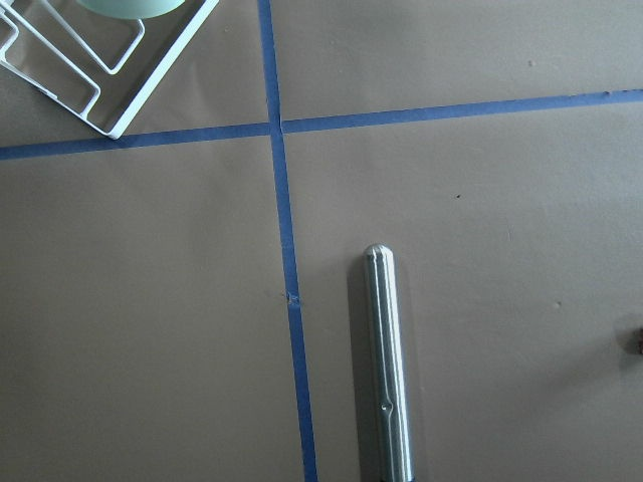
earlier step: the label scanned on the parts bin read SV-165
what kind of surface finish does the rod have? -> smooth and shiny
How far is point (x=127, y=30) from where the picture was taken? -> Roughly 35.5cm.
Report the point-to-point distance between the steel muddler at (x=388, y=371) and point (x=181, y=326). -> It comes to 15.9cm.
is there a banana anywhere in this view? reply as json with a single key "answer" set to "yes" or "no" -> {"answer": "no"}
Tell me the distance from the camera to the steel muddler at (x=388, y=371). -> 34.3cm from the camera.
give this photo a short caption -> metal rod on a taped tabletop
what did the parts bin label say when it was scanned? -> SV-165
